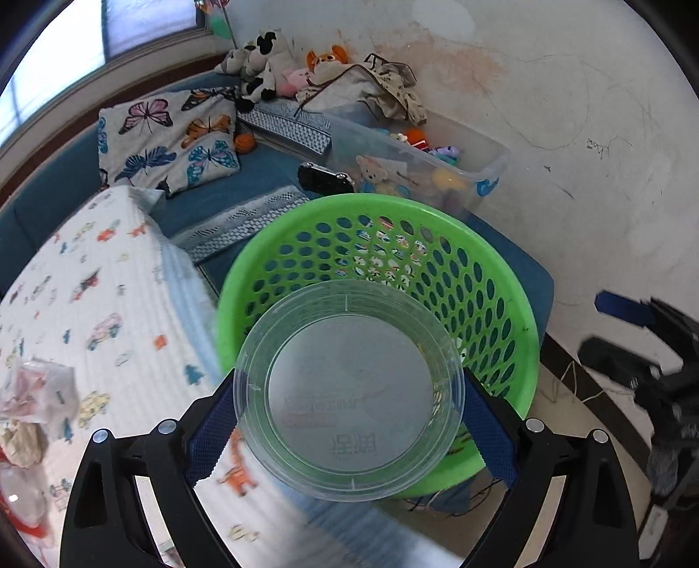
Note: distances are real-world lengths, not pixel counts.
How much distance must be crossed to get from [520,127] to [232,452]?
83.9 centimetres

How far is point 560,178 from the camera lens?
1.625 feet

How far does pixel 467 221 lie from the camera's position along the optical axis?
0.728m

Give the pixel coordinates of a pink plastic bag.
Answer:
(35,388)

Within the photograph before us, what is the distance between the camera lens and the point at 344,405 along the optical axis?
9.8 cm

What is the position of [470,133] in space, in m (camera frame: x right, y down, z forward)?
(0.348, -0.466, 0.606)

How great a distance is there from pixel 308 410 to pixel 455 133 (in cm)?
81.8

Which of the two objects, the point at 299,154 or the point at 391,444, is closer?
the point at 391,444

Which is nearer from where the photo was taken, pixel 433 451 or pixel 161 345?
pixel 433 451

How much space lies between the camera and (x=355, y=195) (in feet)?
0.855

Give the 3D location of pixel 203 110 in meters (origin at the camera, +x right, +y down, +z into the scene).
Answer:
(-0.553, -0.713, 0.731)

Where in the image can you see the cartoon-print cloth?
[88,306]

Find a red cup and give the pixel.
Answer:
(17, 503)

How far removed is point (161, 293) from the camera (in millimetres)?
195

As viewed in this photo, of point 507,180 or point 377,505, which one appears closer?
point 377,505

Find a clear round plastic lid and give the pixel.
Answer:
(349, 388)

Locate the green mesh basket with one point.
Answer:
[502,306]

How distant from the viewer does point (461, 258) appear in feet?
0.891

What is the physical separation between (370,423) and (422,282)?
256 millimetres

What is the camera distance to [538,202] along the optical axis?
1.932ft

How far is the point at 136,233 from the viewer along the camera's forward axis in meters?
0.234

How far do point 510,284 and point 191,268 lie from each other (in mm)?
310
